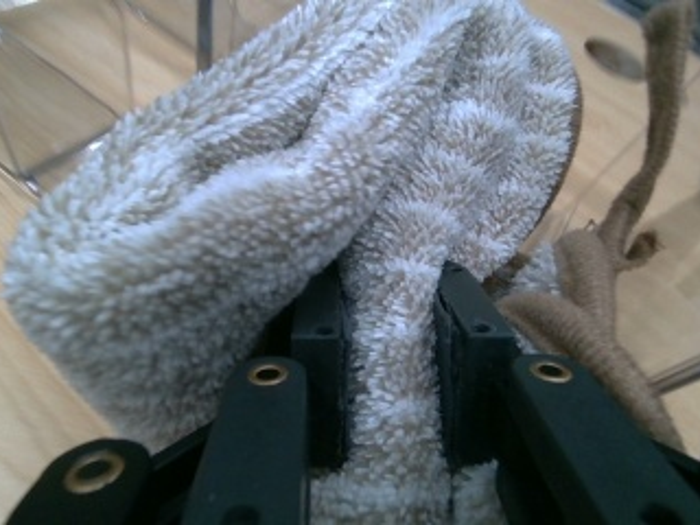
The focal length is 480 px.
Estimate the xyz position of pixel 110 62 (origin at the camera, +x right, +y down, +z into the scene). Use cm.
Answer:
(-10.4, -8.7, 20.4)

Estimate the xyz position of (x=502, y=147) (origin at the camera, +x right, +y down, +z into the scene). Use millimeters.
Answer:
(32, -24, 100)

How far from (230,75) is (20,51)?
17.0 centimetres

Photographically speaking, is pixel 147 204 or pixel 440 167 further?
pixel 440 167

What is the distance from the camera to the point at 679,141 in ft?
0.971

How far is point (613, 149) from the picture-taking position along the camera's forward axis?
27.0 cm

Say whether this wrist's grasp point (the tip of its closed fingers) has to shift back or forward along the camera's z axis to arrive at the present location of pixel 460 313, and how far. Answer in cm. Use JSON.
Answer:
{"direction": "back", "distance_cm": 3.4}

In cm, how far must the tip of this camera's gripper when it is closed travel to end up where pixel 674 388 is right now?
14.5

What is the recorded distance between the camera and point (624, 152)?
0.893ft

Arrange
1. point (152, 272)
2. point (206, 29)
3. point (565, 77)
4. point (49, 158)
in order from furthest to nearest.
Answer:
point (206, 29) > point (49, 158) > point (565, 77) > point (152, 272)

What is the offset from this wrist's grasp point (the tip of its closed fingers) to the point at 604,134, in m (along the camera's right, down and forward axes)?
(0.141, -0.081, 0.165)

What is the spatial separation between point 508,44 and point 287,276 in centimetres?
6.8

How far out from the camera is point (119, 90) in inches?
7.71

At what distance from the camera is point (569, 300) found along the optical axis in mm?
111

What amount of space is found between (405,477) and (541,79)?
0.290 ft

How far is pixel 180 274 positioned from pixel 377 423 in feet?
0.128

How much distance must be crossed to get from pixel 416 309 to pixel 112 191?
0.054 meters

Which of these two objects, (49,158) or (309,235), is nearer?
(309,235)

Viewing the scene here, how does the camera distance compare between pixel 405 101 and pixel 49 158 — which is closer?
pixel 405 101

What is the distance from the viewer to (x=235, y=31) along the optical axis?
240mm

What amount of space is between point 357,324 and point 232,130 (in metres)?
0.040

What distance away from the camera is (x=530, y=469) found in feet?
0.204

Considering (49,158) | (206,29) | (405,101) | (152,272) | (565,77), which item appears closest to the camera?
(152,272)

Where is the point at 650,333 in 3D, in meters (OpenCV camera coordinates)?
(0.124, 0.029, 0.197)

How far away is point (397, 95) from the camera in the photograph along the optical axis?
0.087 metres

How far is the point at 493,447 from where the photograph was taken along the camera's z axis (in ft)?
0.248

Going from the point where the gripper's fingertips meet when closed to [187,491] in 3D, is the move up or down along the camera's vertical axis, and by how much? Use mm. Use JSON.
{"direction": "down", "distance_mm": 24}
